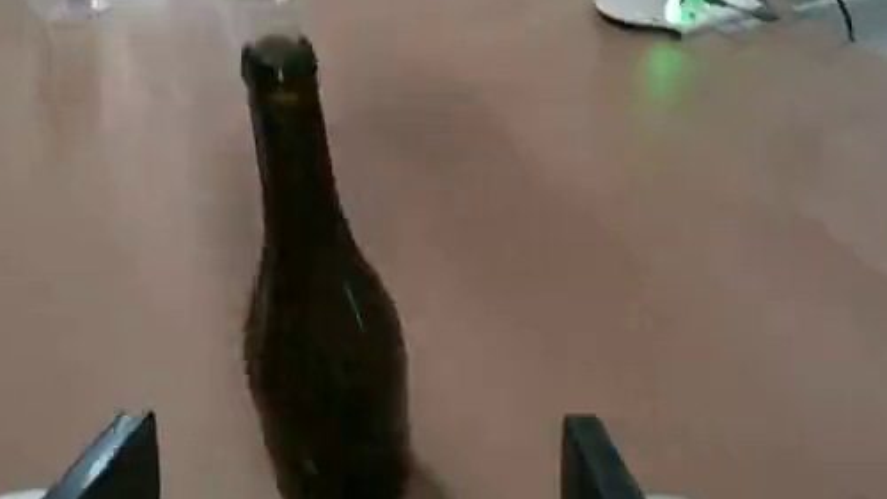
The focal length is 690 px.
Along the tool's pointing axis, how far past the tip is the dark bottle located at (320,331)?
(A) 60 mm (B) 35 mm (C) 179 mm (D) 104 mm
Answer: C
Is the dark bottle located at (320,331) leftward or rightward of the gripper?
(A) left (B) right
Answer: A
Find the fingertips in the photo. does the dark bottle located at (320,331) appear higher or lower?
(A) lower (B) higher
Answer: B
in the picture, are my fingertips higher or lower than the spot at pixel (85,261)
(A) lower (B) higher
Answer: A
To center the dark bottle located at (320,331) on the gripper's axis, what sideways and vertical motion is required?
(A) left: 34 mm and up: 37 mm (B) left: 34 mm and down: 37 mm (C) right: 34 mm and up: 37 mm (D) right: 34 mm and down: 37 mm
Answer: B
